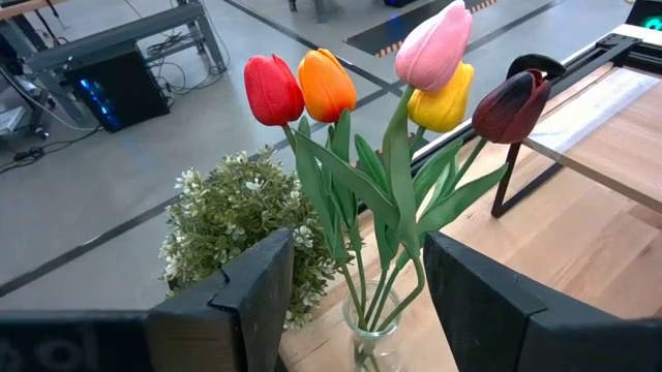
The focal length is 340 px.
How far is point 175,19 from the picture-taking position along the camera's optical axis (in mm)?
2446

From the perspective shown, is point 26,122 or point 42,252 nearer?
point 42,252

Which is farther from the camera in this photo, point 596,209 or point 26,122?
point 26,122

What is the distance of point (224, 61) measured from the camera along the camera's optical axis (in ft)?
9.790

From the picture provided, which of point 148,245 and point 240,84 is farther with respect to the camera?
point 240,84

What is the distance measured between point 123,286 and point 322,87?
1.684 meters

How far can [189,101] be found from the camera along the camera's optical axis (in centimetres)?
257.1

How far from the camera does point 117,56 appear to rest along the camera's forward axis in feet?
7.022

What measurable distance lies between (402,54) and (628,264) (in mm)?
423

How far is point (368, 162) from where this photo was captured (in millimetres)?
224

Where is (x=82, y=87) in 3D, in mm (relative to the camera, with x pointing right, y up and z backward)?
(-1641, 665, -2168)

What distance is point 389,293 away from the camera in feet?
0.905

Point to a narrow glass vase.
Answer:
(373, 341)

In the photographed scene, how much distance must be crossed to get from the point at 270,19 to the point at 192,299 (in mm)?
3994

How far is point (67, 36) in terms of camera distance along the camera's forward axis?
2792 mm

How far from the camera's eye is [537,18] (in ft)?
8.968

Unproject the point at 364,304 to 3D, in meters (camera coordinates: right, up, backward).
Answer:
(0.026, -0.095, -0.276)

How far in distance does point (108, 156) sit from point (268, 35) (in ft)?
6.110

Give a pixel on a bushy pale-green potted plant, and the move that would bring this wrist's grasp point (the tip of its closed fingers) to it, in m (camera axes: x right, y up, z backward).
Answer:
(229,223), offset (-0.090, -0.008, -0.147)
